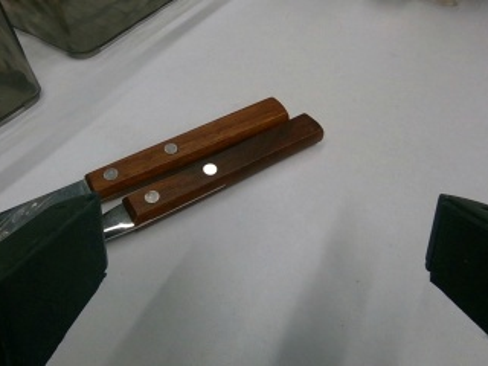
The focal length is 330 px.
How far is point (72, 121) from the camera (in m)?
0.162
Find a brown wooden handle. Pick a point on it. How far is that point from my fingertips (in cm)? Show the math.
Where the fingertips would meet: at (264, 205), depth ≈ 11.4 cm
Brown wooden handle: at (134, 171), depth ≈ 13.7 cm
Forward = object depth − fingertip depth = 13.7 − 11.4 = 2.3 cm
Right of the fingertips ≈ -5.2 cm
Down from the fingertips ≈ -1.2 cm
Total distance = √(forward² + right² + down²) = √(2.3² + (-5.2)² + (-1.2)²) = 5.8 cm
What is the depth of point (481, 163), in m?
0.171
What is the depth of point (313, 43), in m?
0.222
